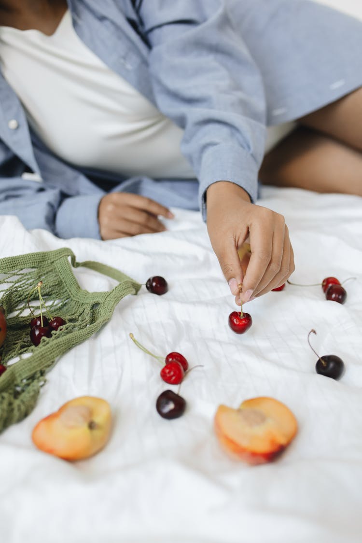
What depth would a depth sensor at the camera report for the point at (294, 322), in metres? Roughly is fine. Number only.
0.67
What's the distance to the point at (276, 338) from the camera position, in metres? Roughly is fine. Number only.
0.64
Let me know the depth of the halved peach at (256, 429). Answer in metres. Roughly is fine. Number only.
0.51
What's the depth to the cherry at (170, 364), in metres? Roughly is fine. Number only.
0.57
